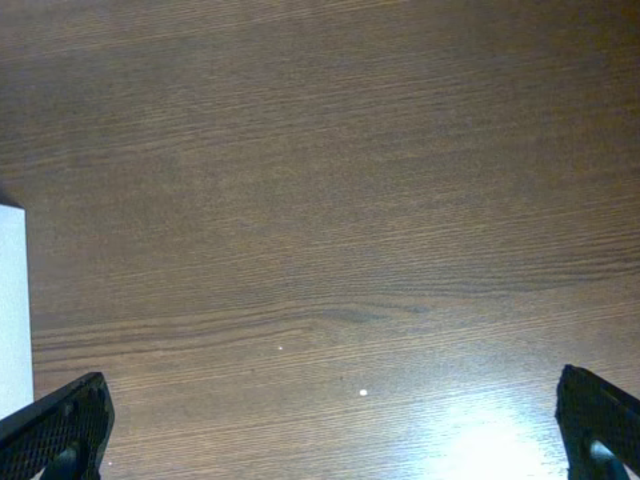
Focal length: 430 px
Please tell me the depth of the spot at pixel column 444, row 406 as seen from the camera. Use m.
Relative to the camera, the spot at pixel column 444, row 406 sits at a depth of 0.366 m.
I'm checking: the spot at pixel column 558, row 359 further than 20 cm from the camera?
Yes
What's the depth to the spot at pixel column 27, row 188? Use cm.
Relative to the camera, the spot at pixel column 27, row 188 sits at a depth of 37.1 cm.
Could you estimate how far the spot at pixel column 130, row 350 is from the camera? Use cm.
Seen from the camera, the spot at pixel column 130, row 350 lies at a depth of 36.4 cm.
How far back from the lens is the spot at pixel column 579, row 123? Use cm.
The spot at pixel column 579, row 123 has a depth from the camera of 38.3 cm.
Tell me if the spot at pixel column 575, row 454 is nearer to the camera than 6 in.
Yes
